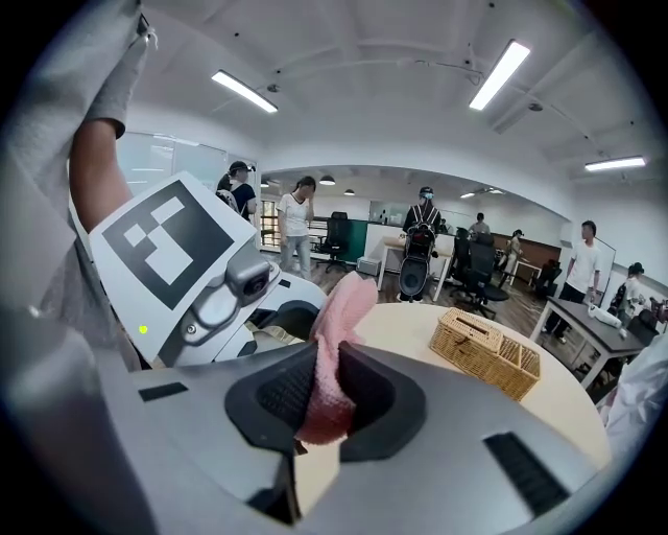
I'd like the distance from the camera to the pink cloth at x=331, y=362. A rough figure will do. Its depth is about 0.1 m.
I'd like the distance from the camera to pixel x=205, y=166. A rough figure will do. Its depth is about 2.2 m.
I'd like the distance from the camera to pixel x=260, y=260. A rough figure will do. Its depth is about 0.1 m.
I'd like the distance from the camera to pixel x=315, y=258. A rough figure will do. Its depth is about 3.8 m.
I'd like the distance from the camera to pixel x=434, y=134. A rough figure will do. Its depth is about 2.3 m.
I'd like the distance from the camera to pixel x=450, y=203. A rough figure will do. Its depth is about 3.6 m.
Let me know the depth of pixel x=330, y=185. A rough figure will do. Close to 4.3 m.
